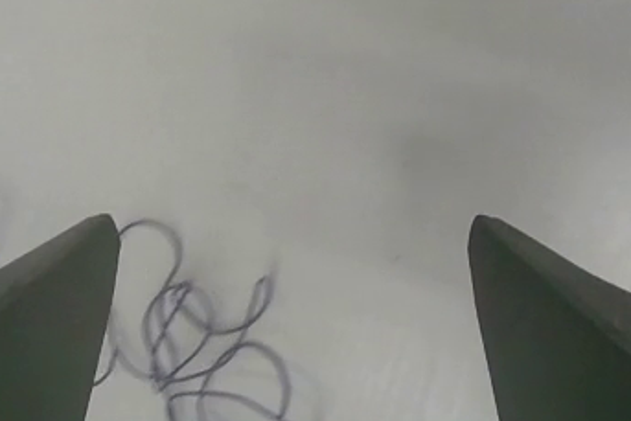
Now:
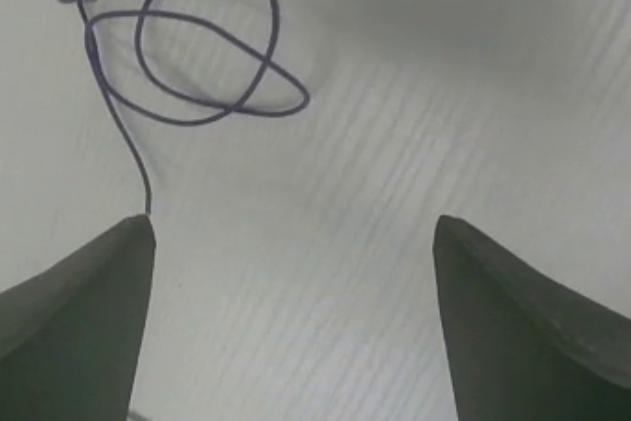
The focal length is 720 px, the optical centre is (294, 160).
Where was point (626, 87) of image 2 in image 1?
hidden
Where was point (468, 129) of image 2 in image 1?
out of view
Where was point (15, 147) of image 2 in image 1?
out of view
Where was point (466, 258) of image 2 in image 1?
on the gripper
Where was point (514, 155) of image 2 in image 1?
out of view
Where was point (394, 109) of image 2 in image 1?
out of view
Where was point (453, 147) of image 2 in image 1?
out of view
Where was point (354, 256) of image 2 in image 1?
out of view
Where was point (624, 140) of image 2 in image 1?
out of view
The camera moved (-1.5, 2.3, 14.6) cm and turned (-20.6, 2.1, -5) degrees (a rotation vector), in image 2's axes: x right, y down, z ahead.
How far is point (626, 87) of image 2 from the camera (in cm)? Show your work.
In image 1: hidden, so can't triangulate
Depth ≈ 19.9 cm
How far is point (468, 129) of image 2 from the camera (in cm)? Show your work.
In image 1: out of view, so can't triangulate
Depth ≈ 21.6 cm
